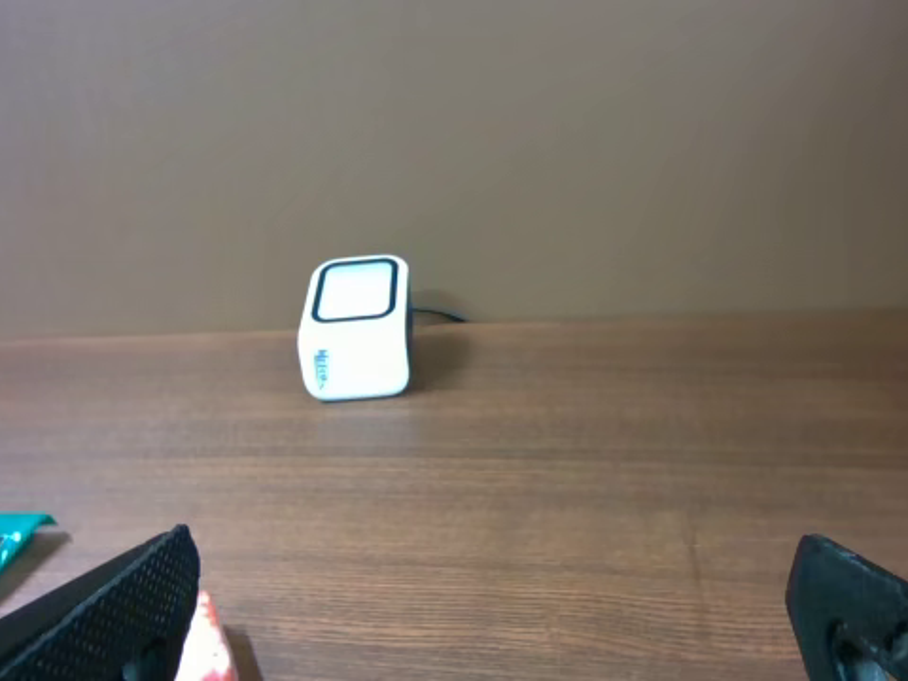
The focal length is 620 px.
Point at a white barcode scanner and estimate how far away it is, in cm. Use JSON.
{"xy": [354, 331], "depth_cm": 50.2}
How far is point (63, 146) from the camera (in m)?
0.60
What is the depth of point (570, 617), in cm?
30.7
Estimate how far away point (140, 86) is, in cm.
57.0
